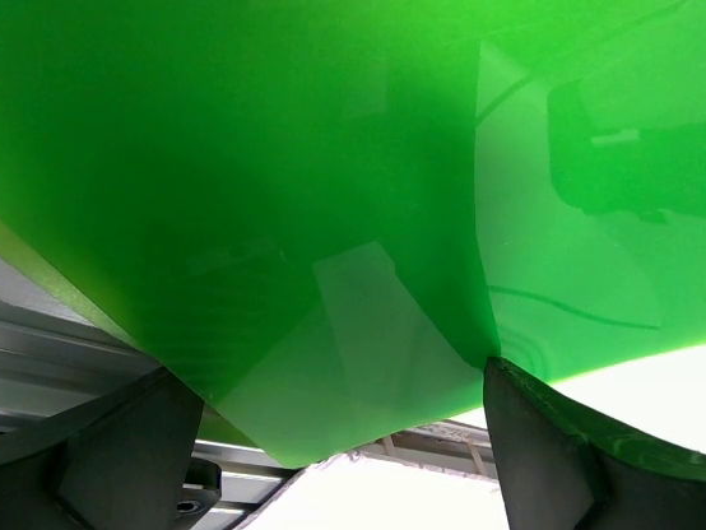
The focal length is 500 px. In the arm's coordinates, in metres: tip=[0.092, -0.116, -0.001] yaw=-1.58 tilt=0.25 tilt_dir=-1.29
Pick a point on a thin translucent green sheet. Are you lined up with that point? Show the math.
Thin translucent green sheet: at (325, 204)
Going straight down, the gripper lands at: (342, 366)
Offset right in the image ≈ -0.004 m
Offset up in the image ≈ 0.066 m
Image right, in the arm's axes = (cos(yaw), sin(yaw)) = (cos(-1.58), sin(-1.58)) = (-0.009, -1.000)
Image up, in the arm's axes = (-sin(yaw), cos(yaw)) = (1.000, -0.009)
Move = offset right · image right + offset up · image up = -0.004 · (-0.009, -1.000) + 0.066 · (1.000, -0.009) = (0.066, 0.003) m
Goal = tip + move = (0.092, -0.116) + (0.066, 0.003) = (0.158, -0.113) m
Length of the move = √(0.066² + 0.003²) = 0.066 m
Lined up (within 0.02 m)? 0.066 ≥ 0.02, so no
